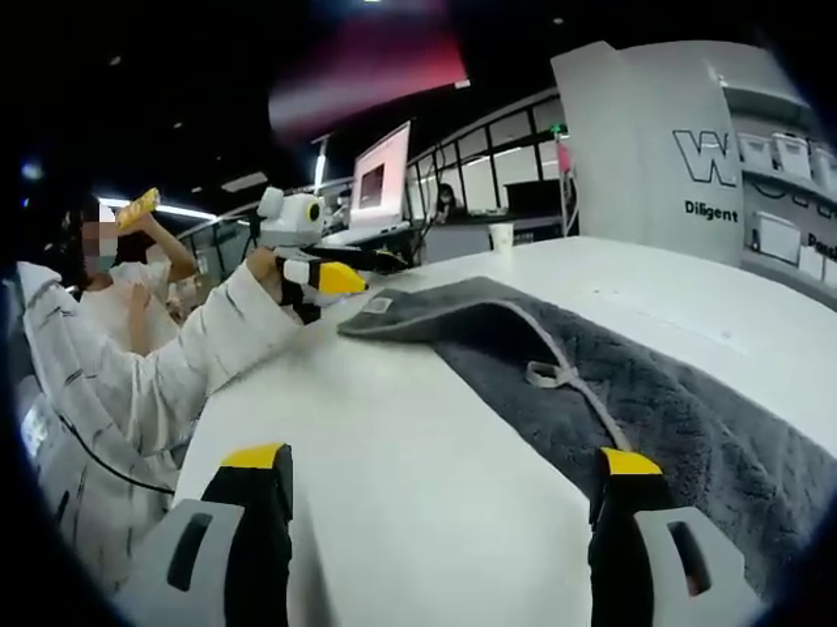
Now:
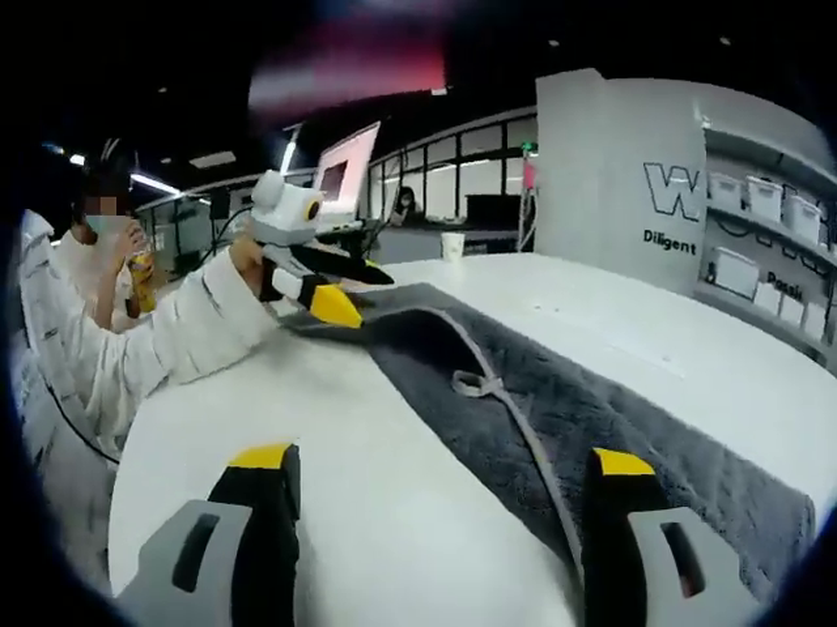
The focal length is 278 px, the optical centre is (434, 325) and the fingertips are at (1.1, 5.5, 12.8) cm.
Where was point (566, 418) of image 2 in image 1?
[645, 403]
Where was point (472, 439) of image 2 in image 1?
[553, 432]
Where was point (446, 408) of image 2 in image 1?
[522, 401]
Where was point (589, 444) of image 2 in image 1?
[668, 429]
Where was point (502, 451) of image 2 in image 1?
[585, 442]
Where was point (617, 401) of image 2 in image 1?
[688, 382]
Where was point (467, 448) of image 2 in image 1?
[548, 442]
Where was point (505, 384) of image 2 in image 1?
[580, 373]
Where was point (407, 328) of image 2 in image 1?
[476, 324]
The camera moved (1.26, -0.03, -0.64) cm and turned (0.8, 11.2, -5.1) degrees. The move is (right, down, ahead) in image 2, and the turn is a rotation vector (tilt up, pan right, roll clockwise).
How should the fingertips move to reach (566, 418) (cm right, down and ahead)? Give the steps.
In image 1: (645, 403)
Lens distortion: too large to triangulate
Depth by eye ≈ 16.8 cm
Right of the camera ≈ 9.1 cm
Down from the camera ≈ 6.4 cm
Offset = (right, down, depth) − fingertips = (9.1, 6.4, 16.8) − (1.1, 5.5, 12.8) = (8.0, 0.9, 4.0) cm
If I closed now, would that point be between the fingertips? no
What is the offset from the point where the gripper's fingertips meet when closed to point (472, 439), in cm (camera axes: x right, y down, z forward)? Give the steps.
In image 1: (553, 432)
Lens distortion: too large to triangulate
Depth by eye ≈ 17.8 cm
Right of the camera ≈ 2.6 cm
Down from the camera ≈ 7.8 cm
Offset = (right, down, depth) − fingertips = (2.6, 7.8, 17.8) − (1.1, 5.5, 12.8) = (1.5, 2.3, 5.0) cm
If I closed now, would that point be between the fingertips? no
